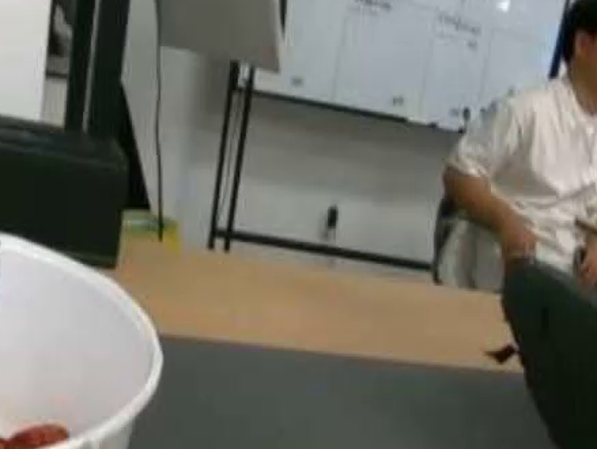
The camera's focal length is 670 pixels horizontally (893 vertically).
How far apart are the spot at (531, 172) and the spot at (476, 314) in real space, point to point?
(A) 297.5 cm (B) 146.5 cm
B
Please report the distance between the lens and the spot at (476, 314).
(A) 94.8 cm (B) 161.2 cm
A
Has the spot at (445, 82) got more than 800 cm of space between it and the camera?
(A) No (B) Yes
A
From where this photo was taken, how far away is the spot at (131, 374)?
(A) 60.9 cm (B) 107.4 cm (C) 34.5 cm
C
